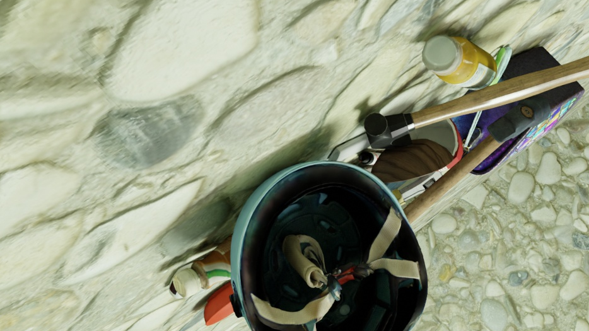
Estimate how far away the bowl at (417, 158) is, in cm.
80.2
